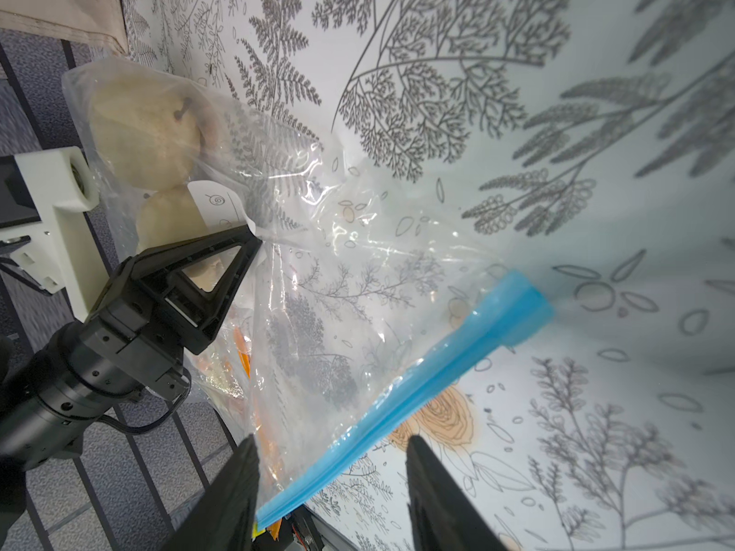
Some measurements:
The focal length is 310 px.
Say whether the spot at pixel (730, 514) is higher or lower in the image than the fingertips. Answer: lower
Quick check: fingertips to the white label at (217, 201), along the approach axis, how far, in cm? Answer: 14.9 centimeters
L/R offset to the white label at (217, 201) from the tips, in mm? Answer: left: 77 millimeters
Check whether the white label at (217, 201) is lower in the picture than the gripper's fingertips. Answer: no
